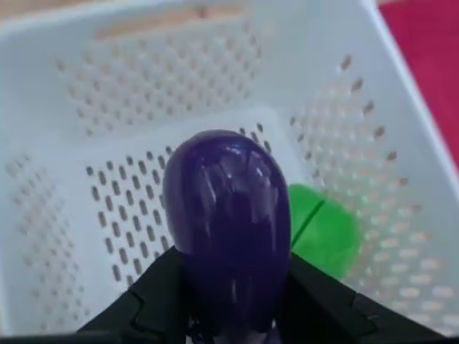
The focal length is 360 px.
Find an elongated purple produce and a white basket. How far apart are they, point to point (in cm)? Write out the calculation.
Elongated purple produce: pixel (224, 179), depth ≈ 7.0 cm
White basket: pixel (93, 85), depth ≈ 15.0 cm
Difference in the image plane ≈ 6.8 cm
Depth difference = 15.0 − 7.0 = 8.0 cm
Total distance = √(difference in the image plane² + depth difference²) = √(6.8² + 8.0²) = 10.5 cm
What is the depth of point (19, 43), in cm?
11.9
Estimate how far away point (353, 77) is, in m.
0.146
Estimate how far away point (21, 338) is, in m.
0.036
